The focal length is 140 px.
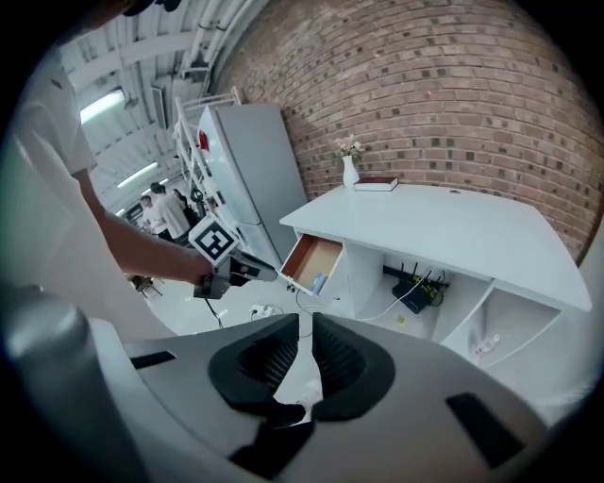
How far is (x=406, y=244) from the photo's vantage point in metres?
0.353

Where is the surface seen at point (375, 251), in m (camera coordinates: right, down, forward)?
(0.471, 0.072, 0.879)

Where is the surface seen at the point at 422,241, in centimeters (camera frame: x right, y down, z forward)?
(34.1, 0.4, 34.0)

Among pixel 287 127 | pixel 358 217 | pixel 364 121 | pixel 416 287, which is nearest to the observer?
pixel 358 217

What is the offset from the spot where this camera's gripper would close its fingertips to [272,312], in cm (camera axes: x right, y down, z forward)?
(-27.8, 60.7, 110.0)

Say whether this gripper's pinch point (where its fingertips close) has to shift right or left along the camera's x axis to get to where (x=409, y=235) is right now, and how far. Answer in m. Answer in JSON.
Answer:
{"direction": "right", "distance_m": 0.331}

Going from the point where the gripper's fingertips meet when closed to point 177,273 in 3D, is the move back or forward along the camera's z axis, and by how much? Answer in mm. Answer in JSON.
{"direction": "forward", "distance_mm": 110}

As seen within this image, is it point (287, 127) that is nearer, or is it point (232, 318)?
point (287, 127)

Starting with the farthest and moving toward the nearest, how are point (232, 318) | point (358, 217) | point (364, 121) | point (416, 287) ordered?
point (232, 318), point (416, 287), point (364, 121), point (358, 217)

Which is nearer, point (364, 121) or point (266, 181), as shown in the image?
point (364, 121)

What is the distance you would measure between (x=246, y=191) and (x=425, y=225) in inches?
40.62

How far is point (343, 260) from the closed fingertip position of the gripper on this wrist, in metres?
0.570

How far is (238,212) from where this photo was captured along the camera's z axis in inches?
47.73

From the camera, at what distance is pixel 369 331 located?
0.072 m

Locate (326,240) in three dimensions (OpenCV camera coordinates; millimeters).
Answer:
(138, -3, 863)

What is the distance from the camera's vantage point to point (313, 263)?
824mm

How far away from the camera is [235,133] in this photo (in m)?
0.776

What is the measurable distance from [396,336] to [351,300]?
33.72 inches

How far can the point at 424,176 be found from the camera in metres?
0.643

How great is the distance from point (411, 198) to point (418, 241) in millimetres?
349

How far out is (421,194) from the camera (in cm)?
57.6

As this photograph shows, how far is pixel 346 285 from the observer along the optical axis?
737 millimetres

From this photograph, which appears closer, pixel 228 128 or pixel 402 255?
pixel 402 255

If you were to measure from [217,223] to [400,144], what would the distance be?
3.195 ft

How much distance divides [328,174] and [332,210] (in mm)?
582

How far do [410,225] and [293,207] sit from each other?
3.276 ft

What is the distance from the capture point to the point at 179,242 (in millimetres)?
1860
